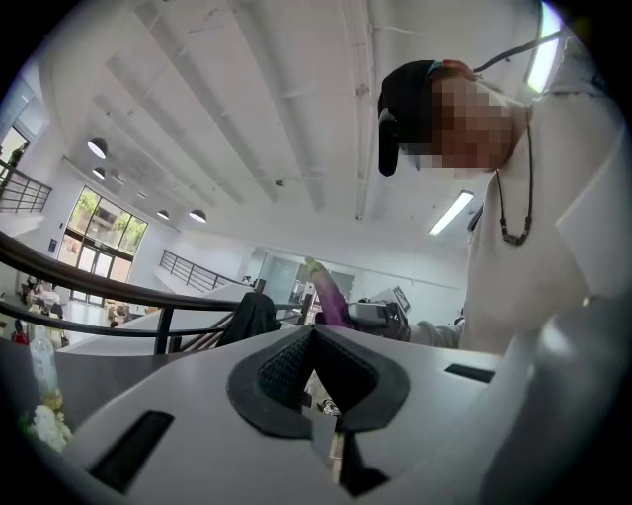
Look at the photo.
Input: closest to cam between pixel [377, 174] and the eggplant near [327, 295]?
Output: eggplant near [327, 295]
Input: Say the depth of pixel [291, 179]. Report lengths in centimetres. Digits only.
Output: 327.5
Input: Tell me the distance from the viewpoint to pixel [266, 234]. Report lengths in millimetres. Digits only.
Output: 4386
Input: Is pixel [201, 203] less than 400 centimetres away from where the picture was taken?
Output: no
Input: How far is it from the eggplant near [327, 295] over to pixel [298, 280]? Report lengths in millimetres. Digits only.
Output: 5226
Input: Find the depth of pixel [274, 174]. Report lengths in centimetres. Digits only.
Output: 327.0
